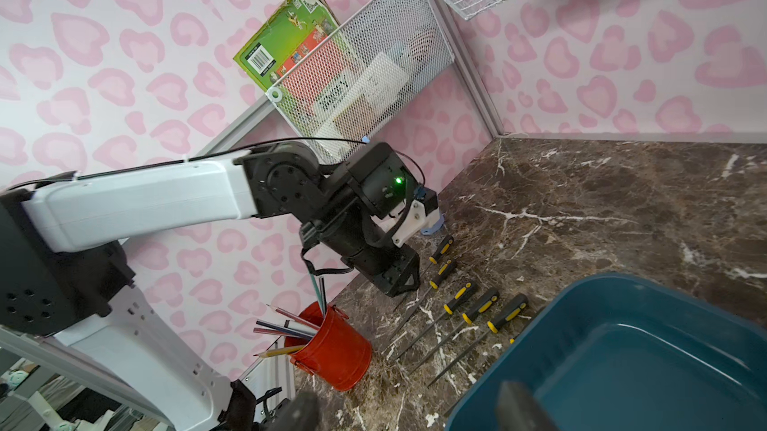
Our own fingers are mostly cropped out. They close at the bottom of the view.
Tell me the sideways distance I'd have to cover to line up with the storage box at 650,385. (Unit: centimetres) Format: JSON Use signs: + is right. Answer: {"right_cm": 22}
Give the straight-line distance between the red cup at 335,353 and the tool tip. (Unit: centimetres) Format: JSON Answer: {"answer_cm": 41}
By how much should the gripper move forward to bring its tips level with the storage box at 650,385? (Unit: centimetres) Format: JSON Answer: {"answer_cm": 13}
